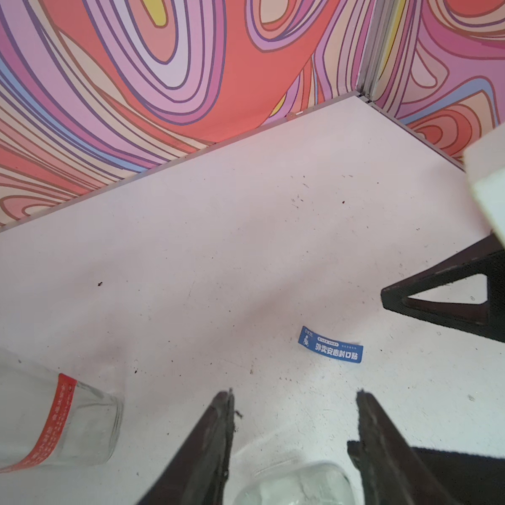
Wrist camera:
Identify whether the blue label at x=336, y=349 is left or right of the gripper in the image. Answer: right
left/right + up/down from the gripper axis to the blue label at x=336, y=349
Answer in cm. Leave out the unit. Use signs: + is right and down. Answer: [5.3, 16.5]
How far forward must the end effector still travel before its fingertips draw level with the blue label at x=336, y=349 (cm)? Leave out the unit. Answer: 18.7
